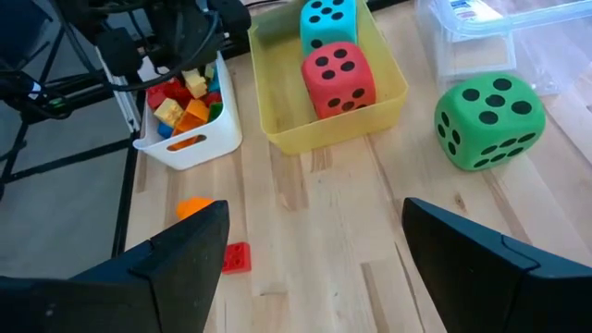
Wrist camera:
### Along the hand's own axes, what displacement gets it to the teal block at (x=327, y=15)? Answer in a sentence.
From the current fingertip position, the teal block at (x=327, y=15) is reached by moving 0.037 m right, 0.105 m up and 0.382 m forward.

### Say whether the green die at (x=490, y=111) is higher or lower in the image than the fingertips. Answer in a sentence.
The green die at (x=490, y=111) is higher in the image.

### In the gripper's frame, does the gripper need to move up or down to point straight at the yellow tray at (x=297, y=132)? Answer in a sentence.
To aim directly at the yellow tray at (x=297, y=132), the end effector must shift, in its own frame, down.

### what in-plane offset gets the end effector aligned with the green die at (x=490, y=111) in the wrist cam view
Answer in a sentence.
Getting the TCP in line with the green die at (x=490, y=111) takes 0.187 m right and 0.001 m up.

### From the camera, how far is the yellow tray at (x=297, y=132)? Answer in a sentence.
The camera sees the yellow tray at (x=297, y=132) at a depth of 0.377 m.

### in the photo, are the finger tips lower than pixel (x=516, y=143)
Yes.

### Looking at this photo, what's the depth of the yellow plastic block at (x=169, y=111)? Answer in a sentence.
Looking through the camera, the yellow plastic block at (x=169, y=111) is about 0.446 m away.

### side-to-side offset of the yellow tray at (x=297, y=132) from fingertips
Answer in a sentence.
In the left-right direction, the yellow tray at (x=297, y=132) is displaced from the claw by 0.007 m left.

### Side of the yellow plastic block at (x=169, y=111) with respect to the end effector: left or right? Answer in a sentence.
The yellow plastic block at (x=169, y=111) lies to the gripper's left.

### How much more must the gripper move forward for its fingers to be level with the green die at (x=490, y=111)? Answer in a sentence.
Measured along the approach axis, the fingertips are short of the green die at (x=490, y=111) by 0.206 m.

